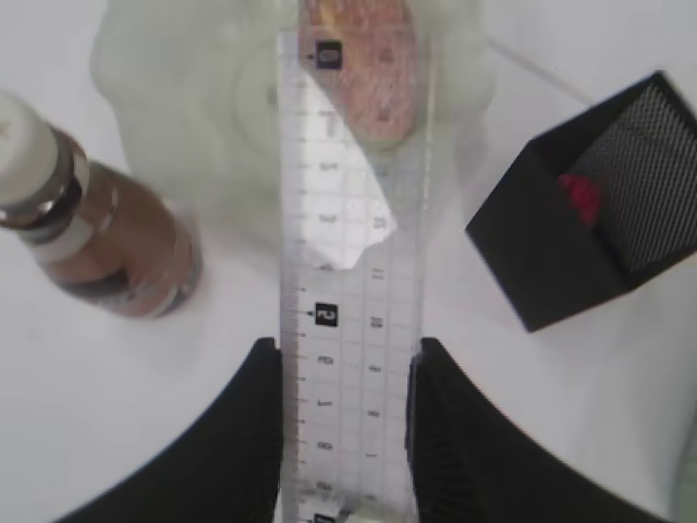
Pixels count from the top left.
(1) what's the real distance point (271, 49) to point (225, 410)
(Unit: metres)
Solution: 0.296
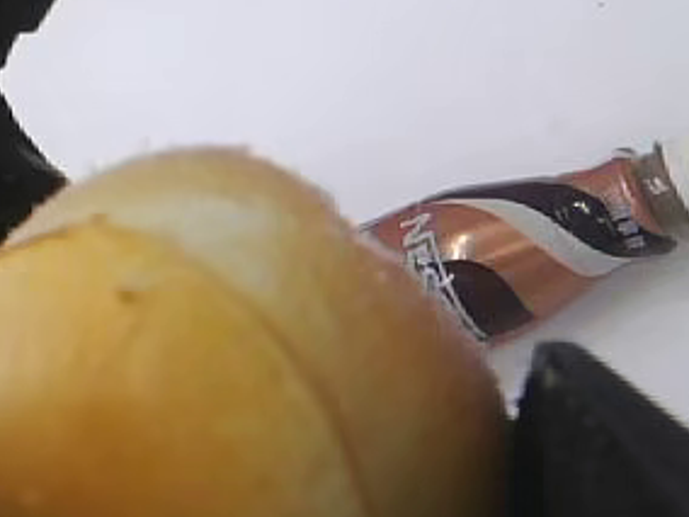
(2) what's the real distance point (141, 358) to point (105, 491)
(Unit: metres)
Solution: 0.011
